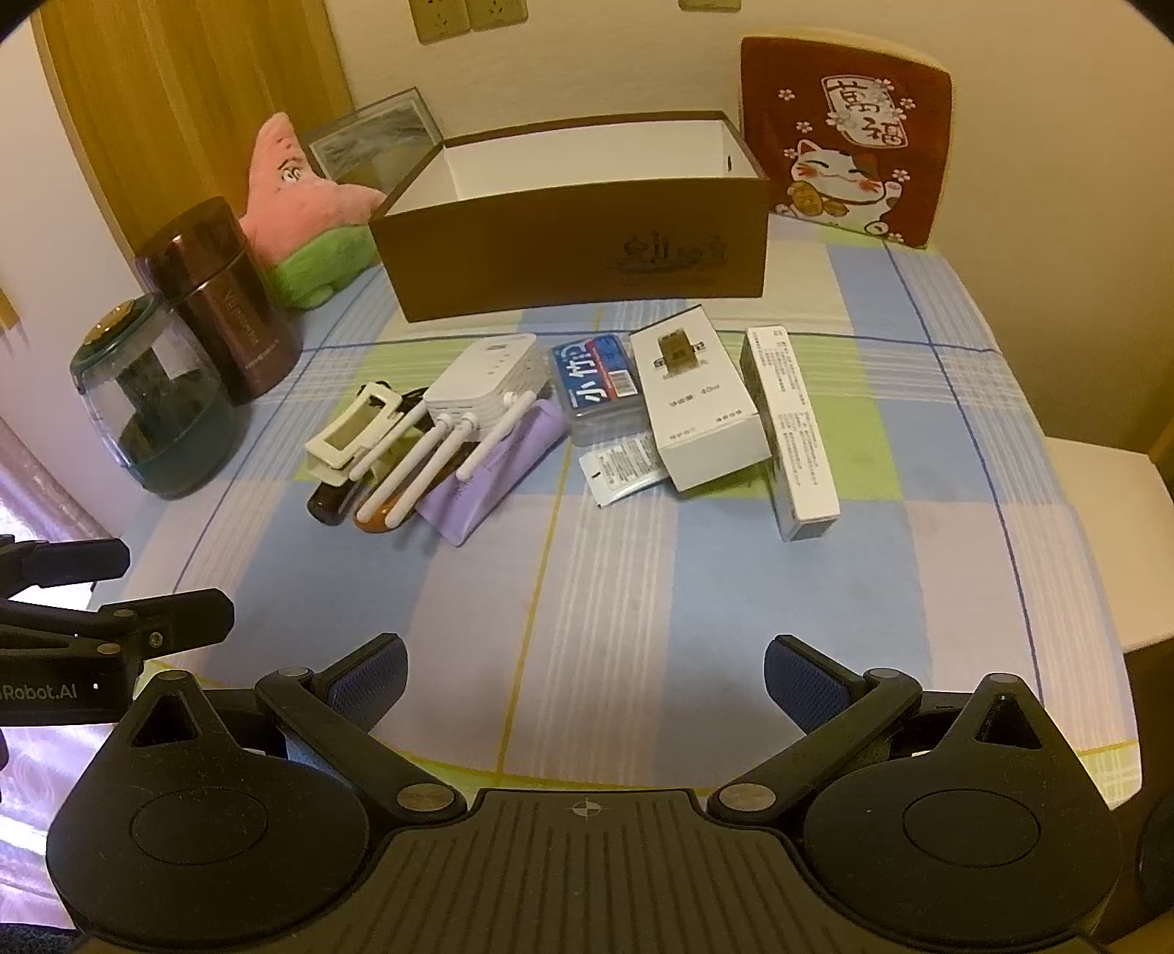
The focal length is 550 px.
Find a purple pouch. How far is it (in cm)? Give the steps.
Position in the image: (489, 470)
Edges: (436, 529), (556, 402)
Span in the image = √((556 − 436)² + (529 − 402)²) = 175 px
Real span ≈ 11.3 cm
Distance = focal length × real span ÷ span in the image = 550 × 11.3 ÷ 175 = 35.5 cm
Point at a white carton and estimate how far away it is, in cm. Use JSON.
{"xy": [696, 407], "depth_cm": 29.9}
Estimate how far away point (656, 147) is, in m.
0.541
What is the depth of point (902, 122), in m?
0.385
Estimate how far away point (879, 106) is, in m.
0.384
